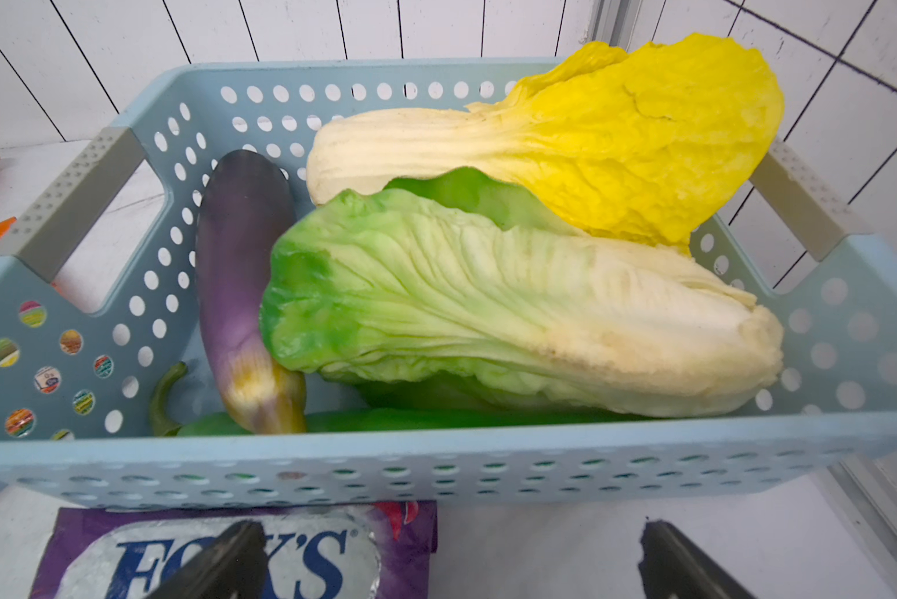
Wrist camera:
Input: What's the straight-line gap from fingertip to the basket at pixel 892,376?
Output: approximately 138 mm
